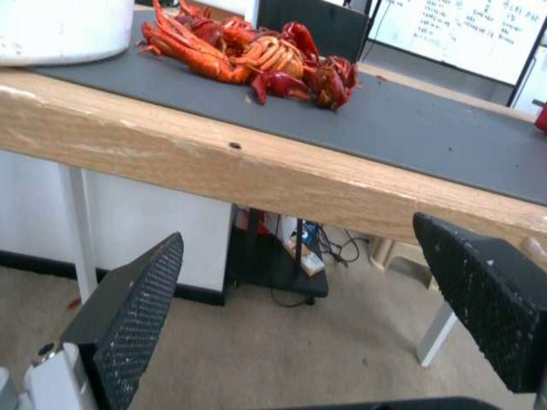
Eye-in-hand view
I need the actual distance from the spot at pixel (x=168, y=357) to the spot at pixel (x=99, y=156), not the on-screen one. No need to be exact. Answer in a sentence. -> The vector from the spot at pixel (x=168, y=357) to the spot at pixel (x=99, y=156) has a length of 0.89 meters.
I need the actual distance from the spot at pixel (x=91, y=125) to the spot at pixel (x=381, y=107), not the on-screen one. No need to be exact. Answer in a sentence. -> The vector from the spot at pixel (x=91, y=125) to the spot at pixel (x=381, y=107) has a length of 0.26 meters.
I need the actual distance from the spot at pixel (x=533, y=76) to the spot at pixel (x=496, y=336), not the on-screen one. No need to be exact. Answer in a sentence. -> The vector from the spot at pixel (x=533, y=76) to the spot at pixel (x=496, y=336) has a length of 3.57 meters.
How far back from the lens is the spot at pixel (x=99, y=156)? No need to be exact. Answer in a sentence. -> The spot at pixel (x=99, y=156) lies at roughly 0.13 meters from the camera.
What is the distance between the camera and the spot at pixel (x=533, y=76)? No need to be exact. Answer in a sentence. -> From the lens, the spot at pixel (x=533, y=76) is about 2.52 meters away.
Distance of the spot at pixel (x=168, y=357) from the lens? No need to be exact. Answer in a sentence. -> The distance between the lens and the spot at pixel (x=168, y=357) is 0.89 meters.
